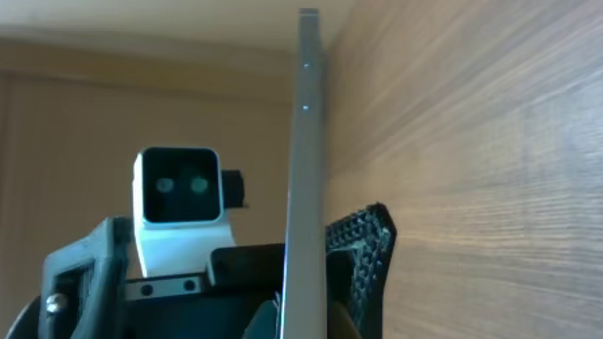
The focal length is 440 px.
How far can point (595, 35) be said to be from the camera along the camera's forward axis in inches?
9.37

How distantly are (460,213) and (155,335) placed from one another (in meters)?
0.263

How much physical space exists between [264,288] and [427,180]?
0.258 m

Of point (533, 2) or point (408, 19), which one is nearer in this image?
point (533, 2)

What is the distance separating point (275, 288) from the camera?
216mm

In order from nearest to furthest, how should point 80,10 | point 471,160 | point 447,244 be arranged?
point 471,160
point 447,244
point 80,10

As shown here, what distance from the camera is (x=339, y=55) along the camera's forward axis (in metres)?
0.782

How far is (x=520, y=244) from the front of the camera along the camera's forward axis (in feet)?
0.945

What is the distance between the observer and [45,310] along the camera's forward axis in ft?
0.537

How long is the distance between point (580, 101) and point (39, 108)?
89.2 centimetres

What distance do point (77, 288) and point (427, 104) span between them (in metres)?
0.362

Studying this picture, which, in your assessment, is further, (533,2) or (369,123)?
(369,123)

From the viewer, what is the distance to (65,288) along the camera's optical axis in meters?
0.161

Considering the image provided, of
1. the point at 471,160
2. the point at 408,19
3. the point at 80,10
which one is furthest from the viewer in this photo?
the point at 80,10

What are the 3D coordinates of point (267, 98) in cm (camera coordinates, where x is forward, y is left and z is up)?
(90.2, 7.0, 14.7)

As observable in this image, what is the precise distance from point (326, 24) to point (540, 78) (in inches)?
21.58

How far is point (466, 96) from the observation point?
364 millimetres

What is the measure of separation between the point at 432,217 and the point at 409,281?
8.2cm

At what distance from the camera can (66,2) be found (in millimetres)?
715

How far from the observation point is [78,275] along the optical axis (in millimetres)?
154

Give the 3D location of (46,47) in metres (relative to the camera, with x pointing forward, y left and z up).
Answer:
(0.840, 0.495, 0.237)

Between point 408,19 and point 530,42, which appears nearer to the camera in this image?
point 530,42

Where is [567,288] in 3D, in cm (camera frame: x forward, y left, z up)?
(24.8, -15.2, -6.8)
